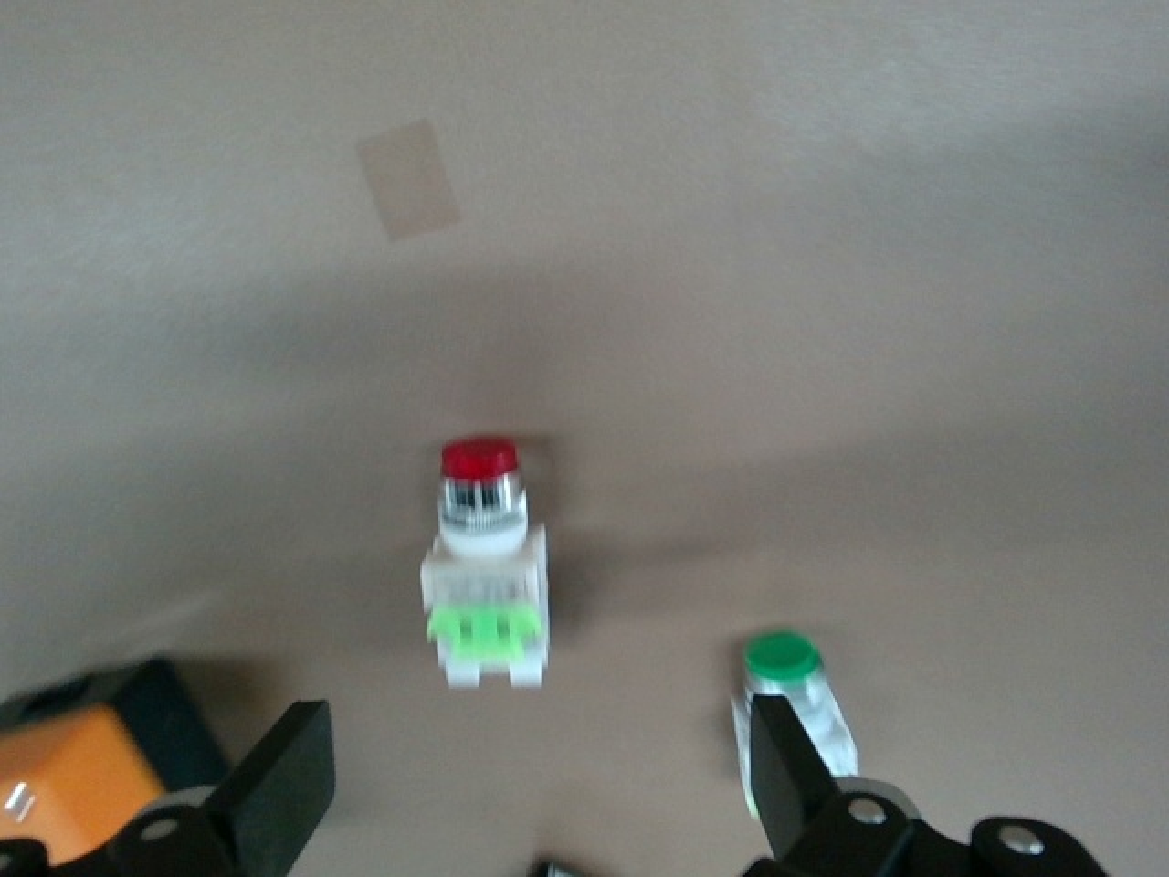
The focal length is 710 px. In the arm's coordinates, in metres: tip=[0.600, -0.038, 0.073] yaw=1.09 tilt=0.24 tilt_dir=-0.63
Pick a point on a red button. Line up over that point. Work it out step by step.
Red button: pixel (486, 569)
Where the gripper would land: (567, 552)
Offset right in the image: about -0.023 m
Offset up in the image: about 0.007 m (measured in the arm's xy plane; from this camera angle, the point appears below the landing spot)
Image right, in the arm's axes = (cos(yaw), sin(yaw)) = (cos(1.09), sin(1.09)) = (0.462, 0.887)
Image up, in the arm's axes = (-sin(yaw), cos(yaw)) = (-0.887, 0.462)
Move = offset right * image right + offset up * image up = -0.023 * (0.462, 0.887) + 0.007 * (-0.887, 0.462) = (-0.017, -0.017) m
Goal = tip + move = (0.600, -0.038) + (-0.017, -0.017) = (0.583, -0.055) m
Distance to move = sqrt((-0.017)^2 + (-0.017)^2) = 0.024 m
Lined up to begin with (within 0.02 m)? 0.024 >= 0.02, so no
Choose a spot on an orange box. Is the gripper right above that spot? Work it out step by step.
Orange box: pixel (72, 775)
Where the gripper would land: (567, 552)
Offset right in the image: about -0.149 m
Offset up in the image: about -0.049 m
Image right, in the arm's axes = (cos(yaw), sin(yaw)) = (cos(1.09), sin(1.09)) = (0.462, 0.887)
Image up, in the arm's axes = (-sin(yaw), cos(yaw)) = (-0.887, 0.462)
Move = offset right * image right + offset up * image up = -0.149 * (0.462, 0.887) + (-0.049) * (-0.887, 0.462) = (-0.025, -0.155) m
Goal = tip + move = (0.600, -0.038) + (-0.025, -0.155) = (0.575, -0.193) m
Distance to move = sqrt((-0.025)^2 + (-0.155)^2) = 0.157 m
Lined up (within 0.02 m)? 0.157 >= 0.02, so no
